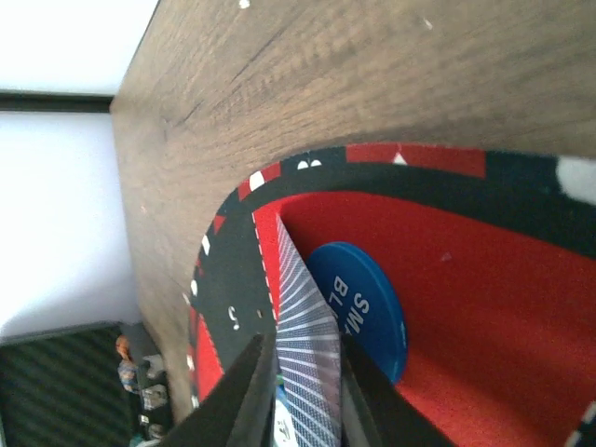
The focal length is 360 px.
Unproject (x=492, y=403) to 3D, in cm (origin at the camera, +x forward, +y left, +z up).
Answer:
(7.8, -4.2, -3.9)

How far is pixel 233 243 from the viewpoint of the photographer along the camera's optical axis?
7.87 inches

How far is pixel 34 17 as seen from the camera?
296mm

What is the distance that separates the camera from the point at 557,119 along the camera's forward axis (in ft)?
0.204

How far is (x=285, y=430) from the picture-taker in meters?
0.138

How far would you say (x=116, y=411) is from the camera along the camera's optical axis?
657 millimetres

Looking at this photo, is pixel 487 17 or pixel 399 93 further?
pixel 399 93

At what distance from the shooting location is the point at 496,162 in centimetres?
7.0

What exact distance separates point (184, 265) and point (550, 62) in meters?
0.293

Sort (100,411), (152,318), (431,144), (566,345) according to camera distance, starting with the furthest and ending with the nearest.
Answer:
(100,411), (152,318), (431,144), (566,345)

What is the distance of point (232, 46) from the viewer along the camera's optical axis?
0.559ft

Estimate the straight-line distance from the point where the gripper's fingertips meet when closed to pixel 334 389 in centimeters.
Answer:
1.4

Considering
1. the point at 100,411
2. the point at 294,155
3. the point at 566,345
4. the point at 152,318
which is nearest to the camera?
the point at 566,345

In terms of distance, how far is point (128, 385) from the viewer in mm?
570

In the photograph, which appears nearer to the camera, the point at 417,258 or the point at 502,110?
the point at 502,110

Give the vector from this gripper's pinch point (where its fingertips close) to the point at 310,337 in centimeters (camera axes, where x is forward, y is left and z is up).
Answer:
(0.3, -0.2, 0.4)

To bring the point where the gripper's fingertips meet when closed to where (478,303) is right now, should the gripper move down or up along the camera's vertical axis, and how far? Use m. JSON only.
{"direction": "up", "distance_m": 0.017}

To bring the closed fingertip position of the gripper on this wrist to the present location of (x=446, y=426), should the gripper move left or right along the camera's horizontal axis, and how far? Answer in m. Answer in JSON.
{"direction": "right", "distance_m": 0.036}

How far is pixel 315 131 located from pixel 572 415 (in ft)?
0.322

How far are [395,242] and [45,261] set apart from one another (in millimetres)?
714

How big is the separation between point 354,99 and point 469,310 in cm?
6.5

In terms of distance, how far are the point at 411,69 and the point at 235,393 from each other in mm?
80

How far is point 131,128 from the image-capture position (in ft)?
1.476

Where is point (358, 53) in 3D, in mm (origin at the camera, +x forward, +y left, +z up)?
(101, -17, 48)

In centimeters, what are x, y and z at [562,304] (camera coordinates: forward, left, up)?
(6.4, -4.7, -1.5)
